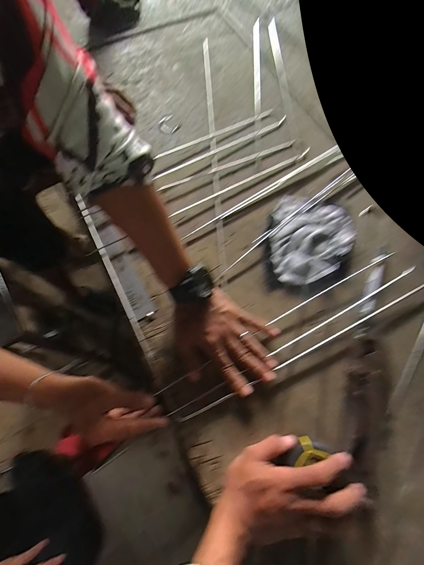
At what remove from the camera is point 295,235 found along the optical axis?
44.7 centimetres

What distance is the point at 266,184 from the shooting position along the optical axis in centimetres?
50.2

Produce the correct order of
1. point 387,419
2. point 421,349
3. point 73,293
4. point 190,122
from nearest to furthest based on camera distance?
1. point 387,419
2. point 421,349
3. point 190,122
4. point 73,293

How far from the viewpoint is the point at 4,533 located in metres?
0.488

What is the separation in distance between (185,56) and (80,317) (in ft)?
3.113

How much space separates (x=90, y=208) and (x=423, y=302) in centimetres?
61.6

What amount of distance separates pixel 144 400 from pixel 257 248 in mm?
313

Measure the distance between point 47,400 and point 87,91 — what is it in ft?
1.171

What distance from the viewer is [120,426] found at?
11.97 inches

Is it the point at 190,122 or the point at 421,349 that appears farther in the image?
the point at 190,122

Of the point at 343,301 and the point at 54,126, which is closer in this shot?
the point at 54,126

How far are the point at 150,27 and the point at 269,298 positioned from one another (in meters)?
0.852

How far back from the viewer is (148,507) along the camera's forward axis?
15.78 inches

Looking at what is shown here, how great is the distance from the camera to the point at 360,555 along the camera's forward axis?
303 mm

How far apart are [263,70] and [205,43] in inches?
7.21

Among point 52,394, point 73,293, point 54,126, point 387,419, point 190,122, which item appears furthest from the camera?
point 73,293

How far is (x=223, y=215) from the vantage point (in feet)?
1.550

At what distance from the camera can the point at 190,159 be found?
0.520 meters

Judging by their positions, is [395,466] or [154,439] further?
[154,439]

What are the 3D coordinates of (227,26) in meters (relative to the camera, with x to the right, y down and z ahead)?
(0.041, -0.709, 0.706)

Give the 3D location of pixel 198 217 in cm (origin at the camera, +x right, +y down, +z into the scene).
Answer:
(-2.7, -12.4, 47.3)

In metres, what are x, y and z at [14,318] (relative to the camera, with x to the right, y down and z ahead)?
(-0.680, 0.126, 0.796)

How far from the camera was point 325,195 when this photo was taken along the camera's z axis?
49.3cm
